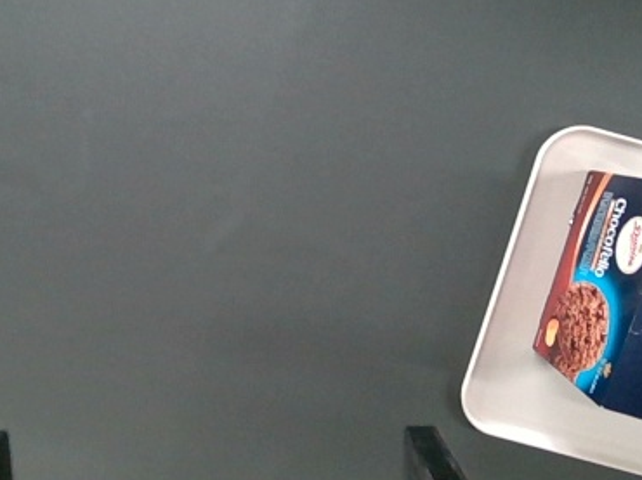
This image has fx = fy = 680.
Operator: Which side of the fingers is the box seen at <639, 297> on, and how far over? (in cm)
Robot: My estimate is 26.2 centimetres right.
Operator: In the direction the gripper is pointing, how far off is the box seen at <639, 297>? (in cm)
Robot: Approx. 25.9 centimetres.
